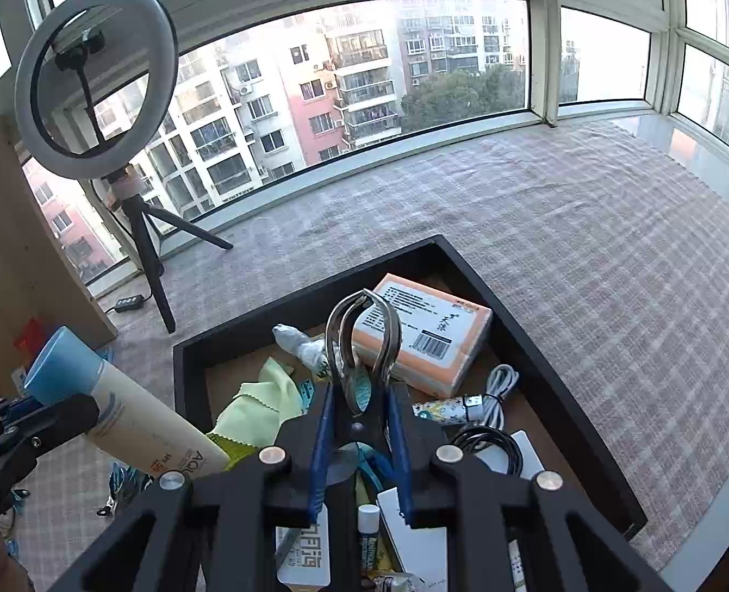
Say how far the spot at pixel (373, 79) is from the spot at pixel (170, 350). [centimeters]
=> 58.7 cm
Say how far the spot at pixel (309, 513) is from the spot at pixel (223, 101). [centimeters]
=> 60.6 cm
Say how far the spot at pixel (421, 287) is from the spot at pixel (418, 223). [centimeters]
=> 18.3 cm
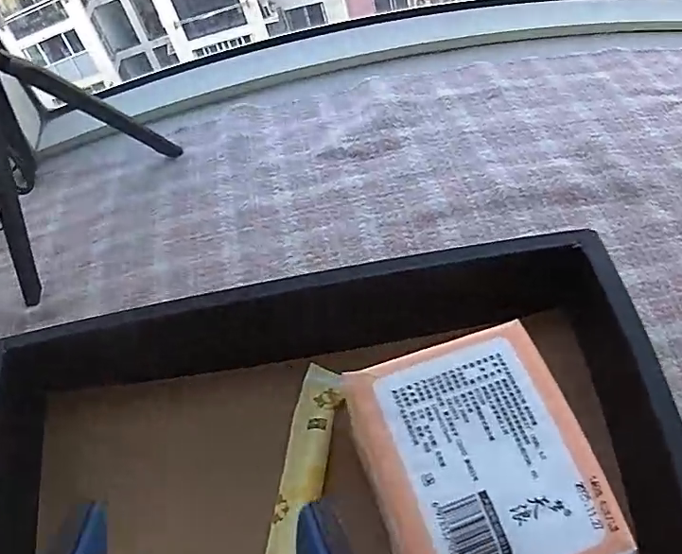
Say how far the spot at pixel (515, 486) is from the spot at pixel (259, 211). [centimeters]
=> 25.3 cm
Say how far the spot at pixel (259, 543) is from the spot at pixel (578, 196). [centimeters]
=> 28.3 cm
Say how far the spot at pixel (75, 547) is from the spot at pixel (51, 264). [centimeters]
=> 35.3 cm
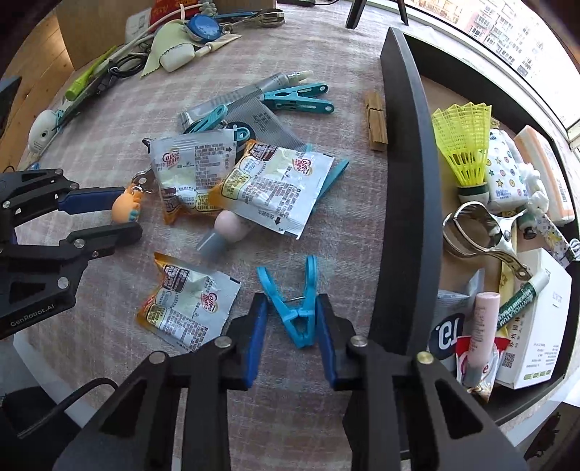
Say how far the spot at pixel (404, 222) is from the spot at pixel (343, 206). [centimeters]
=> 4.3 cm
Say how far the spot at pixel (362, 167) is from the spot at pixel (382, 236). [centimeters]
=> 5.0 cm
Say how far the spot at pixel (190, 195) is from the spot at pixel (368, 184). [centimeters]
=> 11.5 cm
